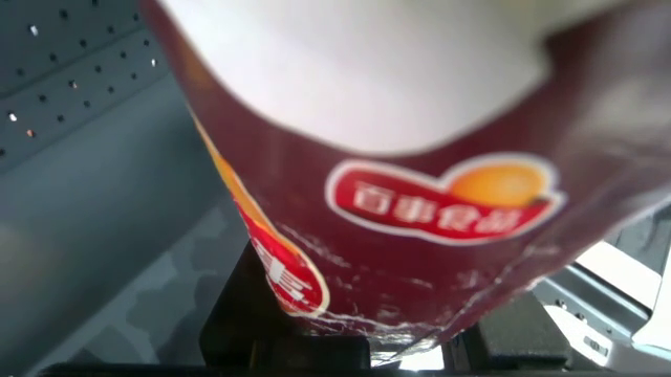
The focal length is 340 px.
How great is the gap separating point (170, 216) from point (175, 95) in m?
0.130

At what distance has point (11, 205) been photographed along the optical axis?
0.843ft

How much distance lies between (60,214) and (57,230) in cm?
1.4

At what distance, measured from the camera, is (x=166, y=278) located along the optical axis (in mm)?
245

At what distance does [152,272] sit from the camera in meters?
0.245

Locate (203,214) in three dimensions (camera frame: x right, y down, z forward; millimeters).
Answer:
(-107, 19, 273)

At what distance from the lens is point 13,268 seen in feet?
0.770

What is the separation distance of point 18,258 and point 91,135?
0.112m

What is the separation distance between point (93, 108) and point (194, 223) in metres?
0.145

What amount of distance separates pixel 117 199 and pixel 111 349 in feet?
0.369

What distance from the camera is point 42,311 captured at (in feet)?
0.733

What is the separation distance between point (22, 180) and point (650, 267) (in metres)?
0.565

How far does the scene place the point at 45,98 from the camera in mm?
265

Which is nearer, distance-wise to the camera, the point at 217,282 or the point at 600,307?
the point at 217,282

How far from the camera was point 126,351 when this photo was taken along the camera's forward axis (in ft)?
0.716

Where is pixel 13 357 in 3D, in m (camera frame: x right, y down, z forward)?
(-0.201, 0.104, 0.209)

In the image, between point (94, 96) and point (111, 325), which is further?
point (94, 96)

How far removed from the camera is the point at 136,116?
0.312 m

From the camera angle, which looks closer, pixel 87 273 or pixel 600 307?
pixel 87 273

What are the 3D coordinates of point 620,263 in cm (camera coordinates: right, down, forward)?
(27.3, 7.2, 33.4)

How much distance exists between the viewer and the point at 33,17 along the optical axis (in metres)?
0.231
